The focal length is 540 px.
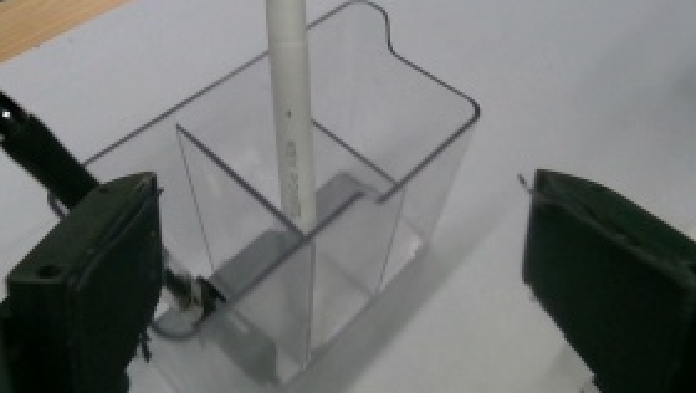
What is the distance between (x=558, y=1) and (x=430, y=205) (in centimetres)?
24.6

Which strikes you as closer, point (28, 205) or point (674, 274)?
point (674, 274)

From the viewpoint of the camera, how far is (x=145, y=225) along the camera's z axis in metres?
0.085

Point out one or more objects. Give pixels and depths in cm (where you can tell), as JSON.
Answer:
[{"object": "white pen", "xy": [292, 100], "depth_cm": 17.4}, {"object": "black pen", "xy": [28, 152], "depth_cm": 12.2}, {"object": "clear organizer", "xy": [309, 237]}]

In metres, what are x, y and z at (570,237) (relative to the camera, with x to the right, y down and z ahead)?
(0.034, 0.006, 0.088)

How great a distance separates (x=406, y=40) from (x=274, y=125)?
0.189m

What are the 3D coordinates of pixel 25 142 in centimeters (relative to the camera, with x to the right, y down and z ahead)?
(-7.7, -1.3, 12.0)

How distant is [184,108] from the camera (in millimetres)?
159

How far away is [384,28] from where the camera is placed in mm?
197

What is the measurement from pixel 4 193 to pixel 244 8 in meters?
0.192

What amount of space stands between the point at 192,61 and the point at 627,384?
0.297 m

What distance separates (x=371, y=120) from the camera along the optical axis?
0.226 metres

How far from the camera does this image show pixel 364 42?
205 millimetres

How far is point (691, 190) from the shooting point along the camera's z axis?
0.289 metres

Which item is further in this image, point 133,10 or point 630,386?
point 133,10

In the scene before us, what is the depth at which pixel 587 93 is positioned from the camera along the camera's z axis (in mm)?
327

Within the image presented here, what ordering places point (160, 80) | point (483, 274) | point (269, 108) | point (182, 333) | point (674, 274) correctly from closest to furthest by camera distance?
point (674, 274) → point (182, 333) → point (269, 108) → point (483, 274) → point (160, 80)

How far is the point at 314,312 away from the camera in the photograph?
17.5cm
